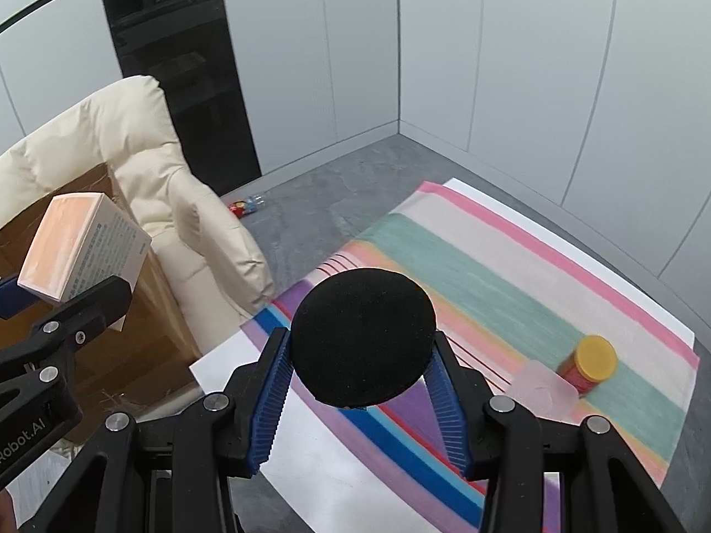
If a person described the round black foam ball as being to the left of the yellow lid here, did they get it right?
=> yes
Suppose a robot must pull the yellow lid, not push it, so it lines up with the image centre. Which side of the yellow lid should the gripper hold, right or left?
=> left
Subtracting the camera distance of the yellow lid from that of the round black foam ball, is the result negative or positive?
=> negative
